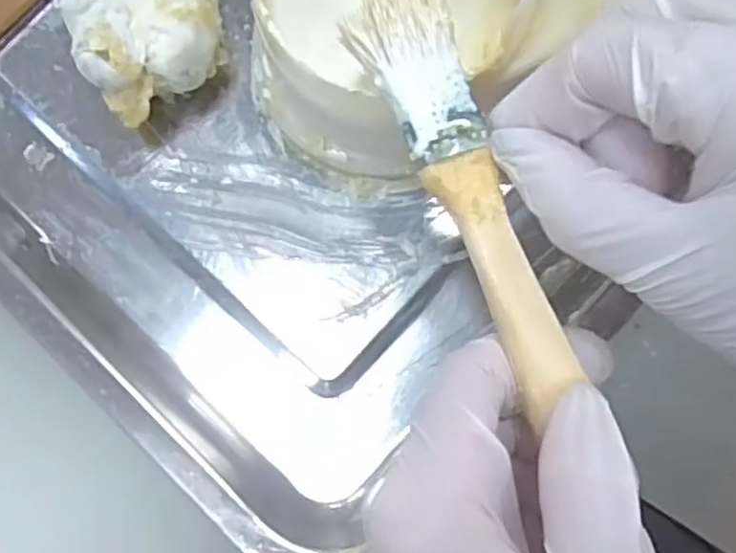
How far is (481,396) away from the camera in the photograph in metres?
0.176

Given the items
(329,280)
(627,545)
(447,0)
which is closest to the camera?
(627,545)

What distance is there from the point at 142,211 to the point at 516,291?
14.4cm

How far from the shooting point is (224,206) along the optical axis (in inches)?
10.25

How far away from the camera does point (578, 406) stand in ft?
0.578

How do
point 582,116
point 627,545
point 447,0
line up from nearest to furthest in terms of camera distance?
point 627,545 < point 582,116 < point 447,0

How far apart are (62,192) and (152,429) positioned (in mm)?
97

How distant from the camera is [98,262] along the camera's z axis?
0.258 m

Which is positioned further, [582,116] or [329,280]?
[329,280]

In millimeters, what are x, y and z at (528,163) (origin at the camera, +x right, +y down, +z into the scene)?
(39, -27, 178)

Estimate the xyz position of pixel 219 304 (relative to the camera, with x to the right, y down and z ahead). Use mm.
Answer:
(-54, 10, 258)

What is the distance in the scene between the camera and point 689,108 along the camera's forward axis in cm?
14.6

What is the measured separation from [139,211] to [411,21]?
0.409ft

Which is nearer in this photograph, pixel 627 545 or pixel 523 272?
pixel 627 545

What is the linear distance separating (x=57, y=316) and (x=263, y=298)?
0.070 meters

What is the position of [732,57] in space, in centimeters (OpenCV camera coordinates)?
(6.9, -4.1, 14.2)

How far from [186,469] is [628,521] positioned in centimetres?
13.5

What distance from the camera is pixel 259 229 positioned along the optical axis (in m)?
0.259

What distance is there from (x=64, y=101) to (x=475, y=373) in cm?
19.0

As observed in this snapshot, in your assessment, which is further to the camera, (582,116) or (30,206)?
(30,206)

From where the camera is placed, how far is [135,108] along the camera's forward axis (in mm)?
244

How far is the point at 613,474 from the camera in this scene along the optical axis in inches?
6.39

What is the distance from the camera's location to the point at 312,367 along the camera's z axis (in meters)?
0.253
